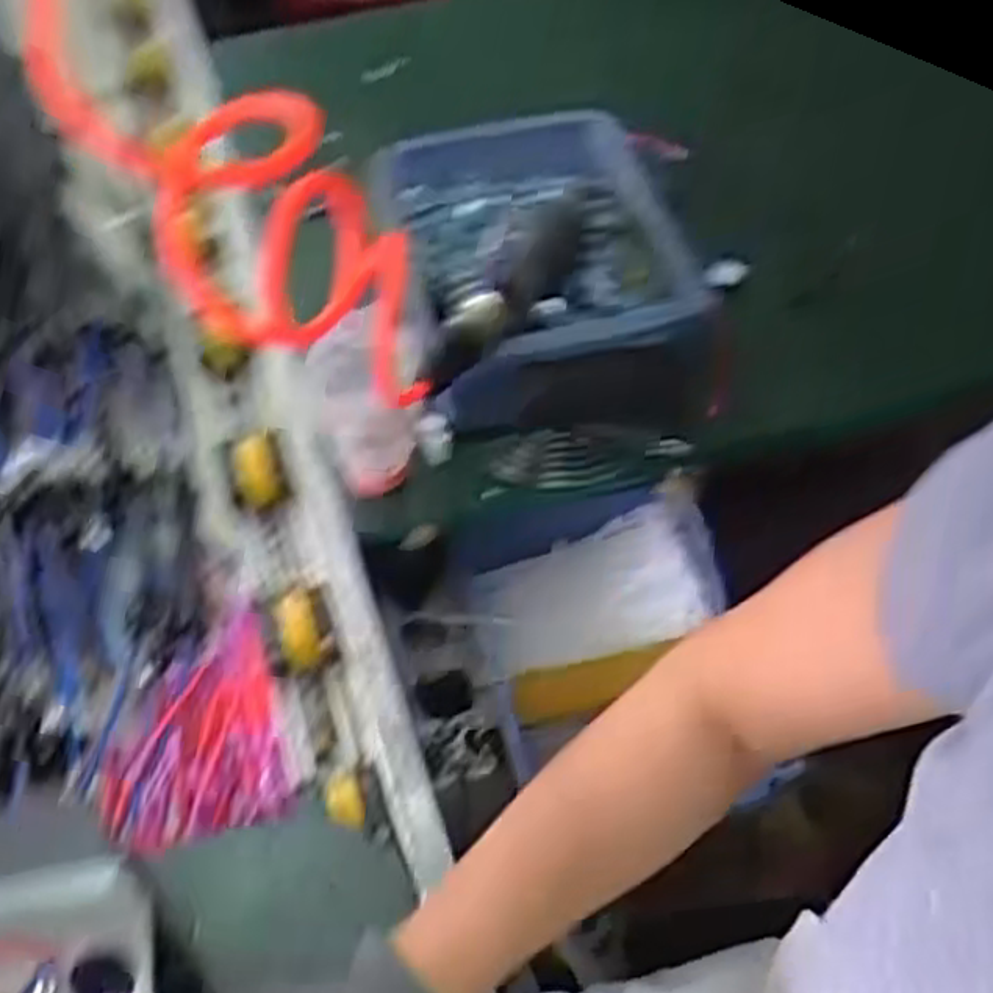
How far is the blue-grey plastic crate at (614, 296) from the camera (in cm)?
74.6
